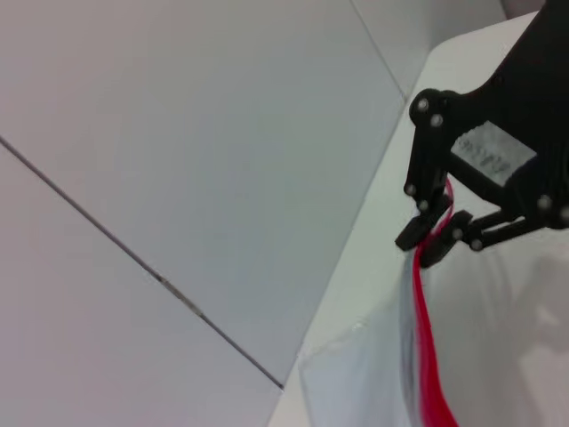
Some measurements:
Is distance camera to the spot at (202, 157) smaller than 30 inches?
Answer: yes
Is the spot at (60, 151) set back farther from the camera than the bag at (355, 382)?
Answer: no
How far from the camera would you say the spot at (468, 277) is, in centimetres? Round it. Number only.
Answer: 45
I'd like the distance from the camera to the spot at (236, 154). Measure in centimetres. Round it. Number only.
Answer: 48
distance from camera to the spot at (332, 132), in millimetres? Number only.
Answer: 585
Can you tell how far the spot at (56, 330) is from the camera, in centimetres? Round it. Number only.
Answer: 35
